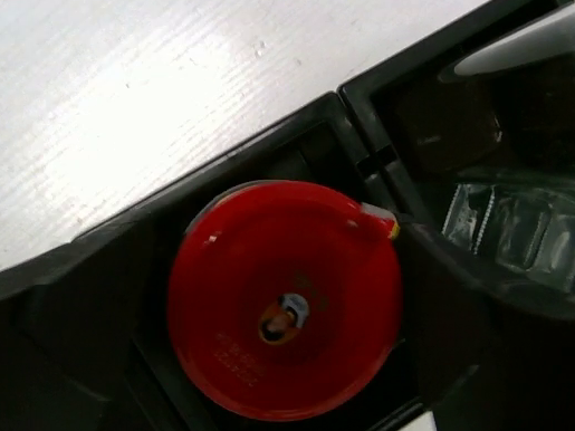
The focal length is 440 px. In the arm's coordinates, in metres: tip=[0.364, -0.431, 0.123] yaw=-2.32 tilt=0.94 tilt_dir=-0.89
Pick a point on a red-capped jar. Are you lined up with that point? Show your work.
Red-capped jar: pixel (285, 300)
Going straight down, the gripper lands at: (269, 222)
Error right in the image ≈ -0.001 m
Error up in the image ≈ -0.018 m
Image right, in the arm's axes = (cos(yaw), sin(yaw)) = (cos(-2.32), sin(-2.32)) = (-0.681, -0.732)
Image up, in the arm's axes = (-sin(yaw), cos(yaw)) = (0.732, -0.681)
Move = error right · image right + error up · image up = -0.001 · (-0.681, -0.732) + (-0.018) · (0.732, -0.681) = (-0.012, 0.013) m
New position = tip + move = (0.364, -0.431) + (-0.012, 0.013) = (0.352, -0.418) m
Distance to move = √((-0.012)² + 0.013²) = 0.018 m
Lined up (within 0.02 m)? 0.018 < 0.02, so yes
